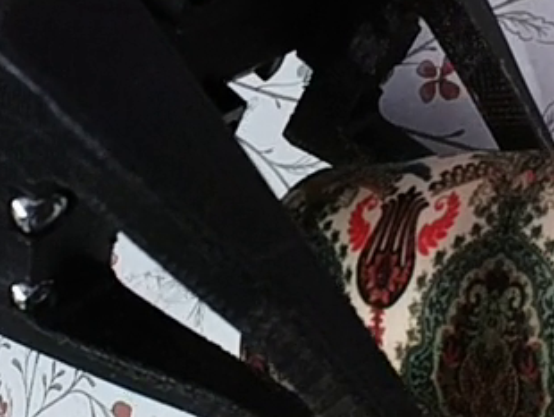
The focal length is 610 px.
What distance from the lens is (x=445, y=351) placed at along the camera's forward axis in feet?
0.28

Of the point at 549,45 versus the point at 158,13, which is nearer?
the point at 158,13

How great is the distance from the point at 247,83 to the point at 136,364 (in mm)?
126

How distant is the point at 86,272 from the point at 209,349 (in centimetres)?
2.3

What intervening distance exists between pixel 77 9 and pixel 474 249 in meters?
0.06

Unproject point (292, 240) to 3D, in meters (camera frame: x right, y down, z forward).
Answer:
(0.002, 0.004, 0.067)

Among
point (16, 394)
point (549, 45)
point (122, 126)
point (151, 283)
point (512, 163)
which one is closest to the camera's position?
point (122, 126)

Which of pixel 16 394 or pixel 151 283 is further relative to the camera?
pixel 16 394

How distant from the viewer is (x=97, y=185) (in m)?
0.06

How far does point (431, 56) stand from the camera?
15.4 centimetres

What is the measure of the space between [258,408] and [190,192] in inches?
1.48

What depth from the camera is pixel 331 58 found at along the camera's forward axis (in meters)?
0.14

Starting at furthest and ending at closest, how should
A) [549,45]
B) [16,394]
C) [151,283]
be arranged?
[16,394], [151,283], [549,45]

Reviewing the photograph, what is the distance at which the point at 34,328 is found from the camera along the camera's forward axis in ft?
0.30

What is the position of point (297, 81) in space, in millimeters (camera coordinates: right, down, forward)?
(6, -38, 183)

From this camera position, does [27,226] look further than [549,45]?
No

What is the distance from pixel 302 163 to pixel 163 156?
0.11 meters

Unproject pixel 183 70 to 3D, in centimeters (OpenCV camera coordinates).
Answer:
(-1.0, -1.5, 6.6)

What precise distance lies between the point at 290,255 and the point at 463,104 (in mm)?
96

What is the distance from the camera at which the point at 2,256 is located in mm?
83

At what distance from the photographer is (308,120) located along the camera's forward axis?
149 mm

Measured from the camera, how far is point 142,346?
0.298 ft

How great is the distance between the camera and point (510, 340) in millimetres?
77
